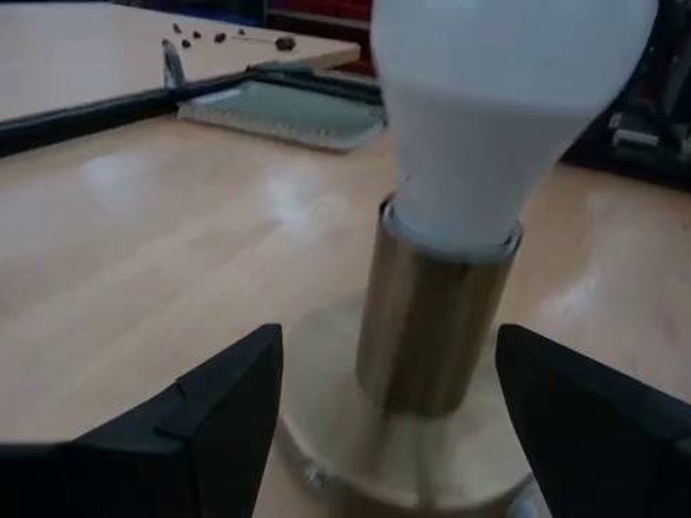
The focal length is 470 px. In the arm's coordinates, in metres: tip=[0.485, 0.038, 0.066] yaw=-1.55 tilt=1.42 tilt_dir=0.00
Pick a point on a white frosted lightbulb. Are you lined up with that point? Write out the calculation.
White frosted lightbulb: at (501, 101)
Where the gripper would land if it went straight down: (357, 481)
Offset right in the picture ≈ 0.013 m
Offset up in the picture ≈ 0.011 m
Picture right, in the arm's axes = (cos(yaw), sin(yaw)) = (cos(-1.55), sin(-1.55)) = (0.021, -1.000)
Picture up, in the arm's axes = (-sin(yaw), cos(yaw)) = (1.000, 0.021)
Move = offset right · picture right + offset up · picture up = 0.013 · (0.021, -1.000) + 0.011 · (1.000, 0.021) = (0.011, -0.013) m
Target = tip + move = (0.485, 0.038) + (0.011, -0.013) = (0.496, 0.025) m
Length of the move = √(0.011² + (-0.013)²) = 0.017 m
Lined up (within 0.02 m)? 0.017 < 0.02, so yes
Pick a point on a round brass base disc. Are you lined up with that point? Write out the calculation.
Round brass base disc: at (400, 453)
Where the gripper would land if it went straight down: (357, 481)
Offset right in the picture ≈ 0.013 m
Offset up in the picture ≈ 0.010 m
Picture right, in the arm's axes = (cos(yaw), sin(yaw)) = (cos(-1.55), sin(-1.55)) = (0.021, -1.000)
Picture up, in the arm's axes = (-sin(yaw), cos(yaw)) = (1.000, 0.021)
Move = offset right · picture right + offset up · picture up = 0.013 · (0.021, -1.000) + 0.010 · (1.000, 0.021) = (0.010, -0.013) m
Target = tip + move = (0.485, 0.038) + (0.010, -0.013) = (0.495, 0.025) m
Length of the move = √(0.010² + (-0.013)²) = 0.016 m
Lined up (within 0.02 m)? 0.016 < 0.02, so yes
